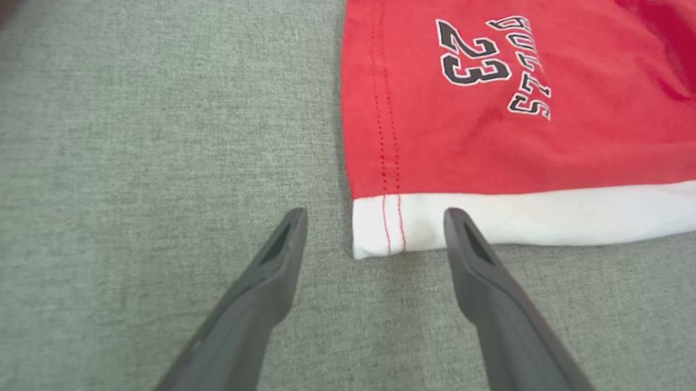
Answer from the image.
How far off is pixel (536, 86) from whoever took this picture? Answer: 0.143 metres
Please tell me the depth of pixel (690, 298) as seen from the camera. Answer: 0.138 metres
Range to pixel (329, 217)? Answer: 0.115 metres
How far back is the garment at (557, 114) relative to pixel (139, 64), as seen by the camera? Answer: 0.026 metres
how far apart pixel (329, 217) and the garment at (557, 114) Answer: 0.113 metres
Does pixel (688, 350) sit beyond the 0.3 metres mark from the camera? Return a boolean. Answer: false
Depth to pixel (616, 367), please. Answer: 0.122 metres
